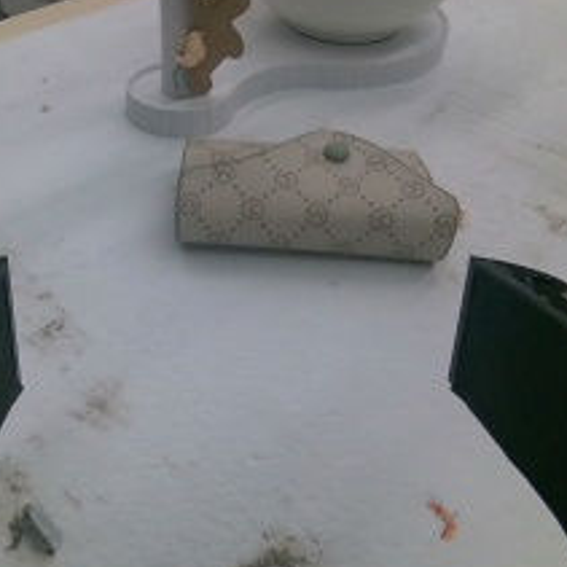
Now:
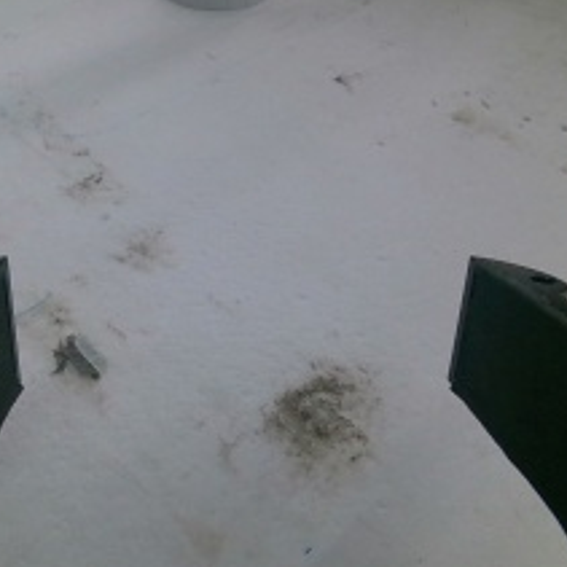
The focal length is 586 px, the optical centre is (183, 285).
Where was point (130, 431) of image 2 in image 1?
out of view
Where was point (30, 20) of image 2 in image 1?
[0, 146]
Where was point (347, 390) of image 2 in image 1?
[299, 564]
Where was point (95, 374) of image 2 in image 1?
[49, 550]
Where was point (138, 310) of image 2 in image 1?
[95, 474]
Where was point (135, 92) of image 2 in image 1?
[99, 227]
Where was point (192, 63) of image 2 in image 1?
[154, 195]
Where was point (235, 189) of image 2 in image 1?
[193, 336]
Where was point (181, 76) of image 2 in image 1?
[144, 209]
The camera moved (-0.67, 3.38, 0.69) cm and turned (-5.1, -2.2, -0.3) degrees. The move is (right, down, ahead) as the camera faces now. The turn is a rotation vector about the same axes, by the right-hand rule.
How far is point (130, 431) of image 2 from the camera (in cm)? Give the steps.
Match in image 1: out of view, so can't triangulate
Depth ≈ 15.0 cm
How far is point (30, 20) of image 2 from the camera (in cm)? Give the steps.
Match in image 1: (0, 146)
Lens distortion: small
Corrected for the turn = (0, 146) rotated by (5.1, 2.2, 0.3) degrees = (21, 91)
Parallax in y = 91 - 20 = 71 px
Pixels from centre = 91 - 285 = -194 px
Depth = (focal length × move down - pixels from centre × move ahead) / parallax = (586 × 3.38 - (-194) × 0.69) / 71 = (1980.68 - (-133.86)) / 71 = 2114.54 / 71 = 29.8 cm
